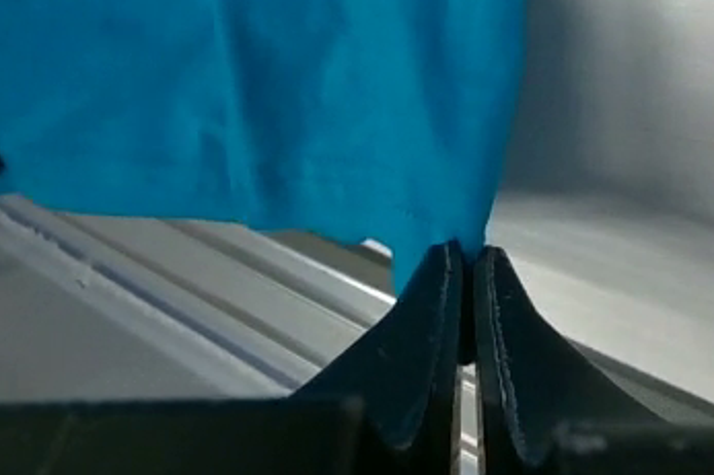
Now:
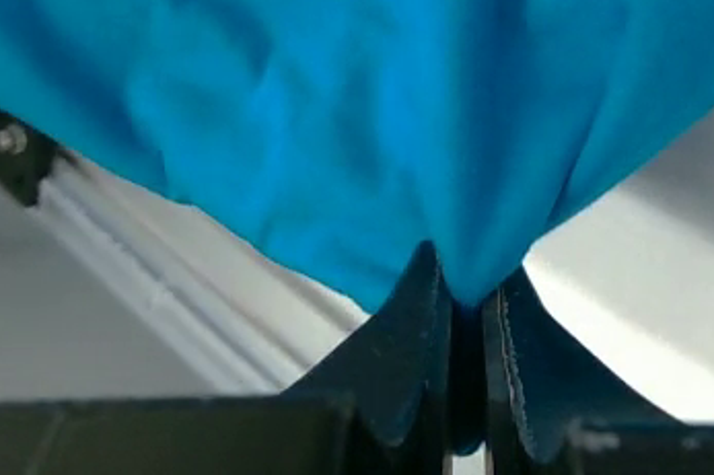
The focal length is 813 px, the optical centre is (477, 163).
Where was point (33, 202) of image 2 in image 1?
out of view
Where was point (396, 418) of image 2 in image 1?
on the gripper
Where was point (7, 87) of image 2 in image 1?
moved
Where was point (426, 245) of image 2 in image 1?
on the gripper
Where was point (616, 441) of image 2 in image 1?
on the gripper
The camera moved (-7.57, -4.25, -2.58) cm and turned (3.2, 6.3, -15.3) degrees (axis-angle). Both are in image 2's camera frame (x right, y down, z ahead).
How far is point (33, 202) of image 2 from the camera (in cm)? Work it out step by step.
In image 1: out of view, so can't triangulate
Depth by eye ≈ 38.7 cm
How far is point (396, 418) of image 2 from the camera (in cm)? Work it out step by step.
In image 1: it moves with the camera, so can't triangulate
Depth by eye ≈ 7.0 cm
